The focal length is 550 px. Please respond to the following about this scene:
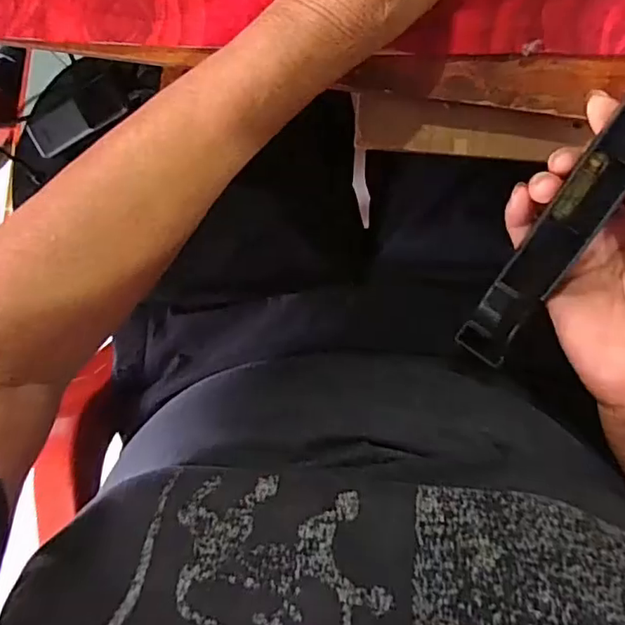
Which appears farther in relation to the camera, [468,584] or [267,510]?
[267,510]

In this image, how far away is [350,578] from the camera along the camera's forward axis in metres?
0.220

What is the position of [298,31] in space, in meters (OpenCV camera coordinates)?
(-0.007, -0.130, 0.230)

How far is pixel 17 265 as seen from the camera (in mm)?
215

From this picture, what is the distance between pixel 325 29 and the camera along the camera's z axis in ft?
0.754

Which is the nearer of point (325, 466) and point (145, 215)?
point (145, 215)

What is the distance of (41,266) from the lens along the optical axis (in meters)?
0.219

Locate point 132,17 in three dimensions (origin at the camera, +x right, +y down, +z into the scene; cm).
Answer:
(-11.1, -18.0, 29.7)

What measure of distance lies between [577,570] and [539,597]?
1.8 cm

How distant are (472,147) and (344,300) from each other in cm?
13.1

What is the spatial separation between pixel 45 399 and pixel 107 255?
0.221ft

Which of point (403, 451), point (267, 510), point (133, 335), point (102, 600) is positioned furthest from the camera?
point (133, 335)

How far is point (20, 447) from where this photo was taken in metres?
0.233

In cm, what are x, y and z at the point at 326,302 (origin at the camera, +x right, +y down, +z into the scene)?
(0.8, -1.2, 38.0)

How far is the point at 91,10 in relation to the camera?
0.971ft

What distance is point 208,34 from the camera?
299 mm

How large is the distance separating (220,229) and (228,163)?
0.604 ft

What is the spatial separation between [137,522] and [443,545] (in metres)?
0.118

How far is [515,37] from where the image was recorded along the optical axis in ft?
0.946

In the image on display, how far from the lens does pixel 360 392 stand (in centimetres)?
30.7

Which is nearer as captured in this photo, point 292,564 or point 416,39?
point 292,564

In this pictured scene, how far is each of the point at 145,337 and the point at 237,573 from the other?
0.739 feet

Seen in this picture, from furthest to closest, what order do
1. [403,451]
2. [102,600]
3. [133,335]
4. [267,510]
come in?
[133,335] > [403,451] > [267,510] > [102,600]
